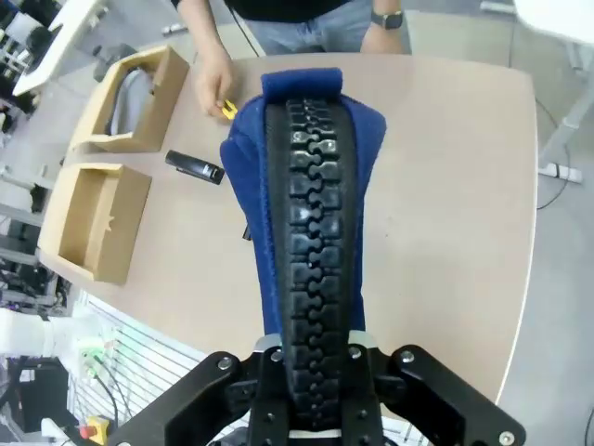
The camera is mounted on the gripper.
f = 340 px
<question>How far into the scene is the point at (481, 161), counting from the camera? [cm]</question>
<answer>44.8</answer>
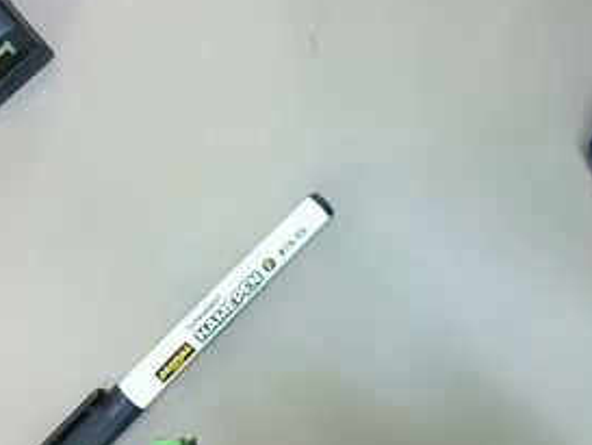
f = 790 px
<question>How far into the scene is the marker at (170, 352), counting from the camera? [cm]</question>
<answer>23.8</answer>
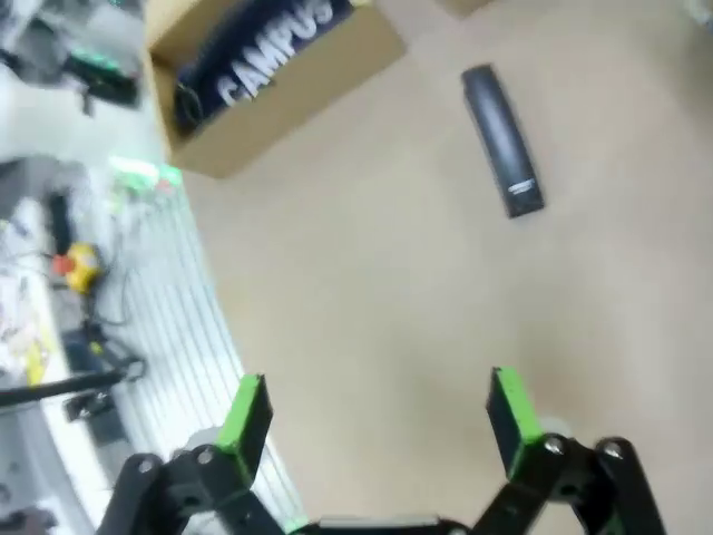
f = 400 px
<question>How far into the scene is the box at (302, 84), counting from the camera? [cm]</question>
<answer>33.0</answer>
